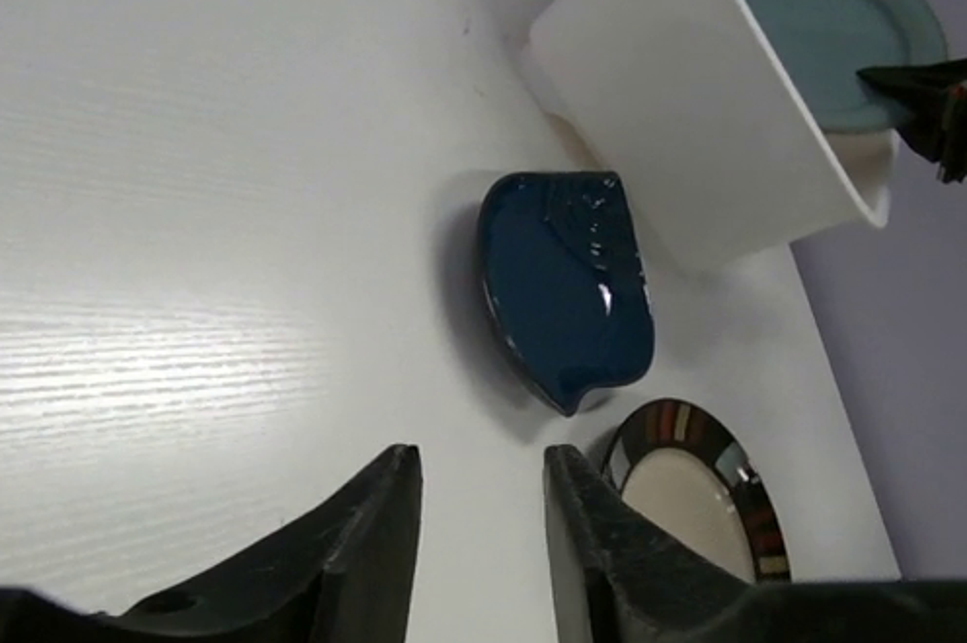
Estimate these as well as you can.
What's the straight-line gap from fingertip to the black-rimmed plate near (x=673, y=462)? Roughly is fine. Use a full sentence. The black-rimmed plate near (x=673, y=462) sits 40 cm from the gripper's fingertips.
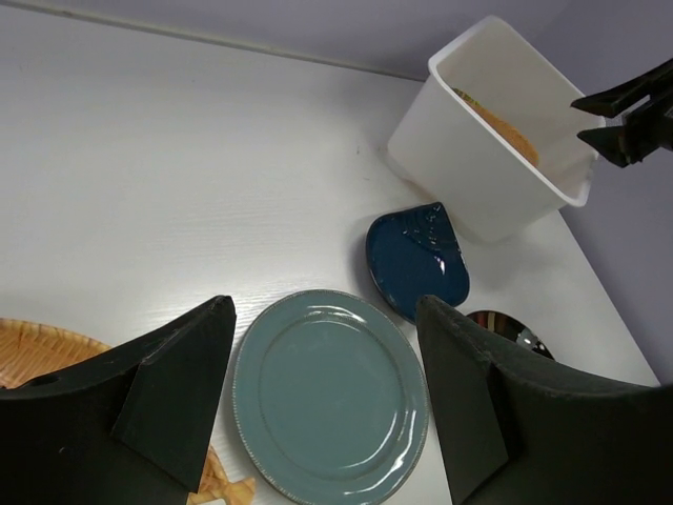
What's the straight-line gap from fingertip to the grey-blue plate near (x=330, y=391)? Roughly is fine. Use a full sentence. The grey-blue plate near (x=330, y=391) sits 30 cm from the gripper's fingertips.
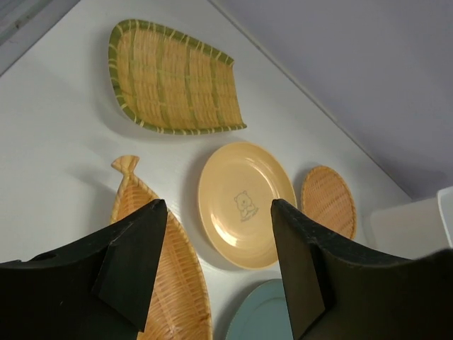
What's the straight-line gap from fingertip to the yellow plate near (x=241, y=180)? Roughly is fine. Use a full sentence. The yellow plate near (x=241, y=180) sits 30 cm from the gripper's fingertips.
